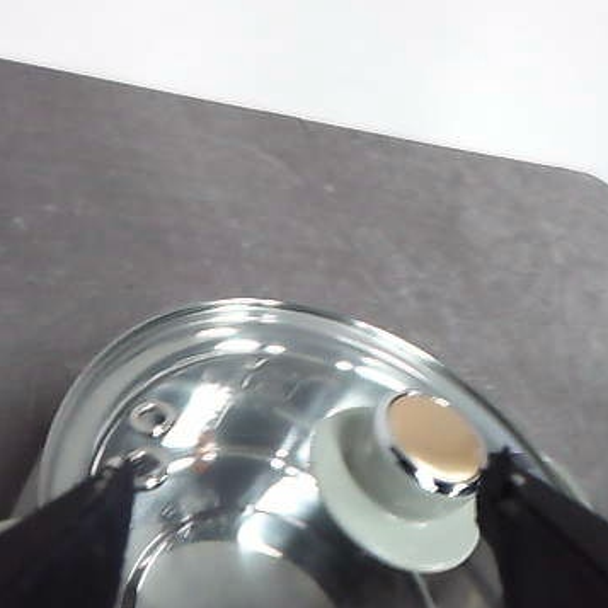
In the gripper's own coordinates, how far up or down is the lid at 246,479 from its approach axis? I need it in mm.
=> 133mm down
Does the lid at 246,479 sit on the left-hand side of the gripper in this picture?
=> yes
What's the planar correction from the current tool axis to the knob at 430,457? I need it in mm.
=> 39mm to the right / 59mm down
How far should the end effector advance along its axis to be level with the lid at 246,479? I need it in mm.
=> about 226mm
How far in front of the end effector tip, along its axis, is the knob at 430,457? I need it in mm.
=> about 119mm
